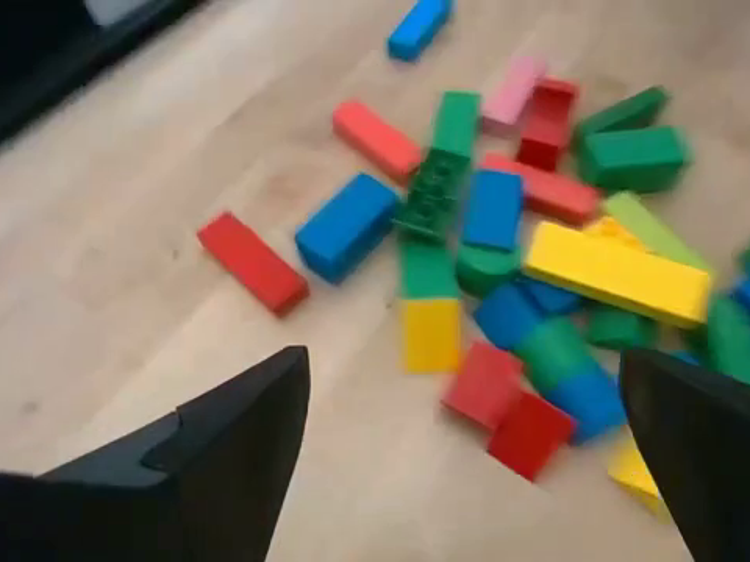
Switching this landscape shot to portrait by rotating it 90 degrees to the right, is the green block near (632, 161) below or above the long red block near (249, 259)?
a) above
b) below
b)
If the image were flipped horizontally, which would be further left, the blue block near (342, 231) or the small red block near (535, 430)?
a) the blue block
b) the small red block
b)
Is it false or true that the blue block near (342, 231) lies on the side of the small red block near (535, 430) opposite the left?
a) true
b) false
b)
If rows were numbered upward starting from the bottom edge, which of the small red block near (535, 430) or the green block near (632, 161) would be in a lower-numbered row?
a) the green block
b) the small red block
b)
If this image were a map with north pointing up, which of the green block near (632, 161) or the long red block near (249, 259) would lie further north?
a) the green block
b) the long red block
a)
